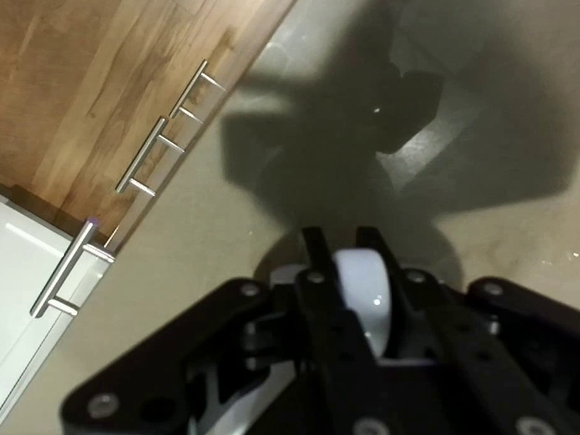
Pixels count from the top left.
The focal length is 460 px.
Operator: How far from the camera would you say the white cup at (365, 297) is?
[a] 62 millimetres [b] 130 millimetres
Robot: [b] 130 millimetres
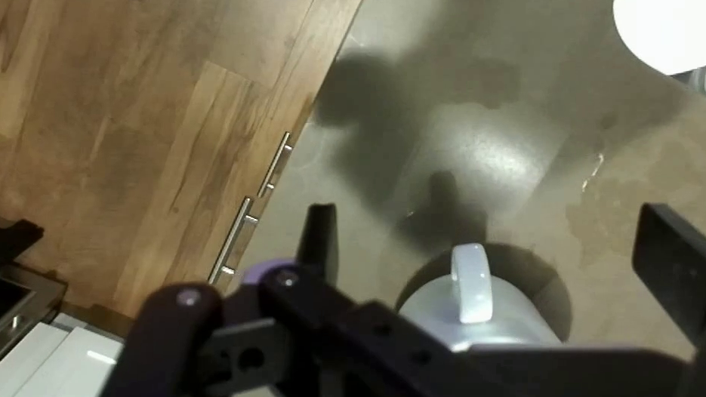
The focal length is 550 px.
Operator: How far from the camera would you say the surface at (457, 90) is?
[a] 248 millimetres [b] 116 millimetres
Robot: [a] 248 millimetres
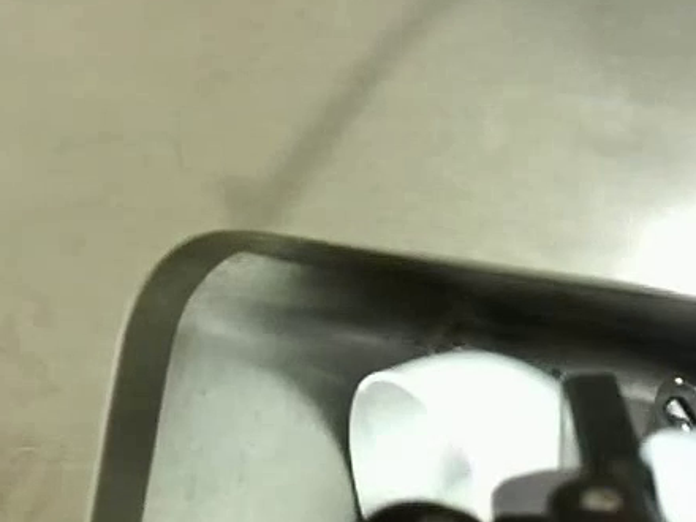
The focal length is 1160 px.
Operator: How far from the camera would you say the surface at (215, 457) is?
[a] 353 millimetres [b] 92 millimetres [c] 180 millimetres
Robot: [a] 353 millimetres
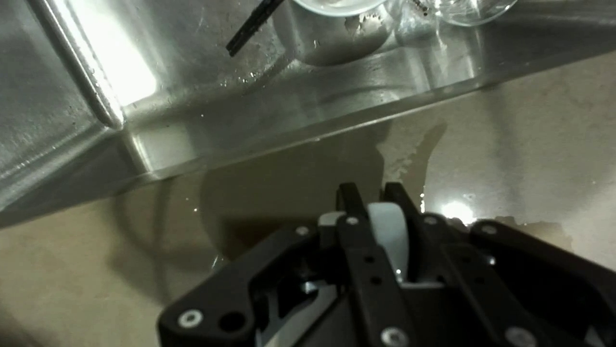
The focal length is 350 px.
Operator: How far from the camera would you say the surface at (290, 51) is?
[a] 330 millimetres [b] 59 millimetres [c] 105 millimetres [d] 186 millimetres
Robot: [a] 330 millimetres
